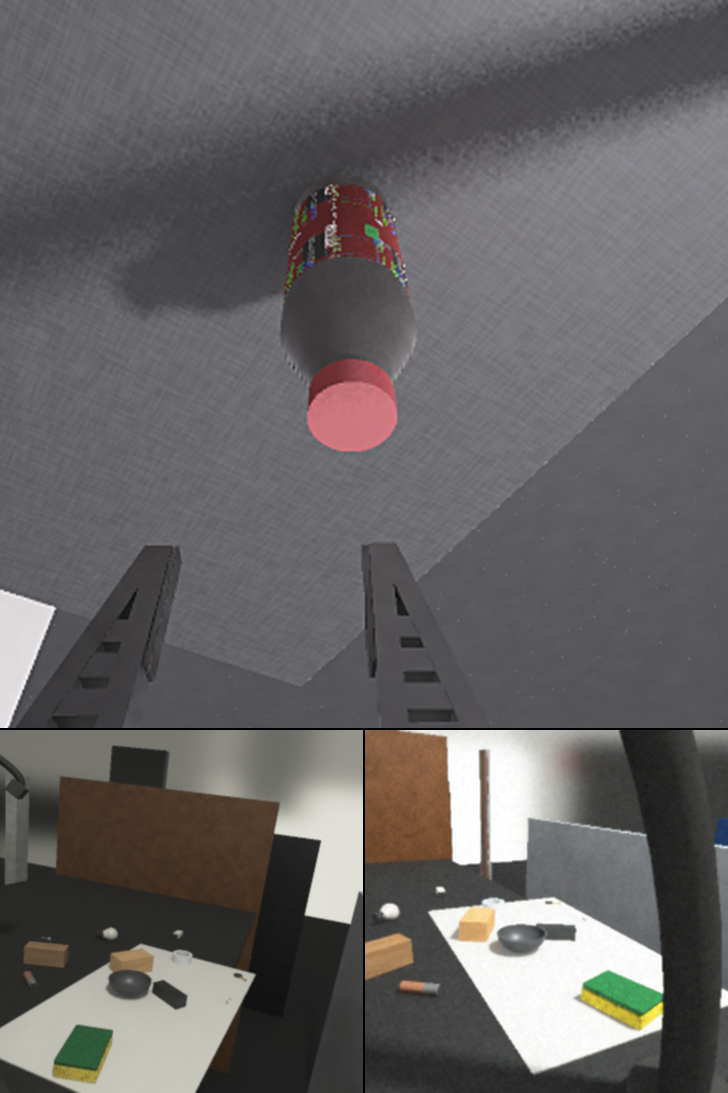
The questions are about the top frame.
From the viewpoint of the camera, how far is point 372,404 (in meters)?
0.214

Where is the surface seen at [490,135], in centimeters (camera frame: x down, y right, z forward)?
(-11.6, 6.4, 33.5)

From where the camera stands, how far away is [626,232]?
368mm

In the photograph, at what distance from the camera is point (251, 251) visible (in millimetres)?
364

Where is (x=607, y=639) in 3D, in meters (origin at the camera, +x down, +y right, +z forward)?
(0.803, 0.707, 1.907)

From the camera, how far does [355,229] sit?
28.2 centimetres

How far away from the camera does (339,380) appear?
0.210 metres

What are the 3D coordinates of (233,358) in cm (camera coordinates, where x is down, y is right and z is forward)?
(-0.4, -8.1, 40.3)

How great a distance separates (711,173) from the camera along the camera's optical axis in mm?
352

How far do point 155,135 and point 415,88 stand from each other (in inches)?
5.19

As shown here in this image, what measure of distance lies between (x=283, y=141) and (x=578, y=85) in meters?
0.148

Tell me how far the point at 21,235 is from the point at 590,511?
1.515 metres

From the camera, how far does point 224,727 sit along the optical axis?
2.104 meters

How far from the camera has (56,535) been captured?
0.486 metres

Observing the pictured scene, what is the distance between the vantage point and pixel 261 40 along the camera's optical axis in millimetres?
305

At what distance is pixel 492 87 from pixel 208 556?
0.387m
